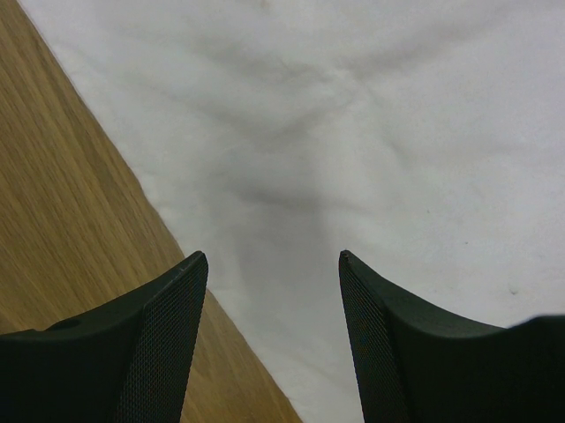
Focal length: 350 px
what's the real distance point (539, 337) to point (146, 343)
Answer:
~0.081 meters
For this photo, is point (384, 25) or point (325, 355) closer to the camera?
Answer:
point (384, 25)
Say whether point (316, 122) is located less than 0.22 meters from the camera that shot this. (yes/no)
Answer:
yes
